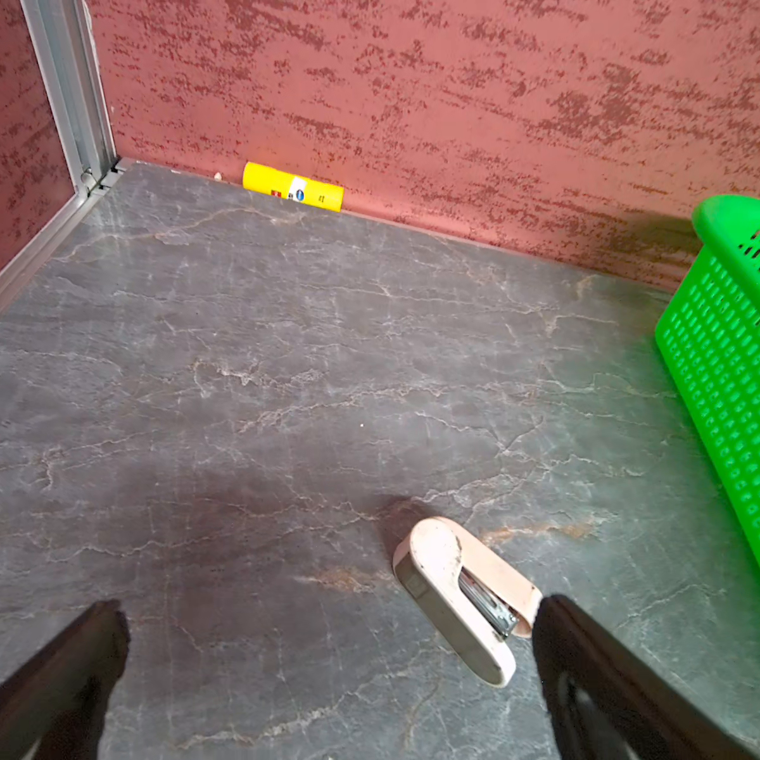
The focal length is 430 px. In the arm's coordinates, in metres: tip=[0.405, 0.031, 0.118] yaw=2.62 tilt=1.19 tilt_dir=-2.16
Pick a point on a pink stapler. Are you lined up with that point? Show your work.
Pink stapler: pixel (458, 596)
Spot straight below the gripper: (285, 689)
Gap right in the picture ≈ 0.070 m
Gap up in the picture ≈ 0.030 m
Picture right, in the arm's axes = (cos(yaw), sin(yaw)) = (cos(2.62), sin(2.62)) = (-0.867, 0.498)
Picture up, in the arm's axes = (-sin(yaw), cos(yaw)) = (-0.498, -0.867)
Move = gap right × picture right + gap up × picture up = 0.070 × (-0.867, 0.498) + 0.030 × (-0.498, -0.867) = (-0.076, 0.009) m
New position = tip + move = (0.405, 0.031) + (-0.076, 0.009) = (0.329, 0.040) m
Distance to move = √((-0.076)² + 0.009²) = 0.077 m
Lined up (within 0.02 m)? 0.077 ≥ 0.02, so no
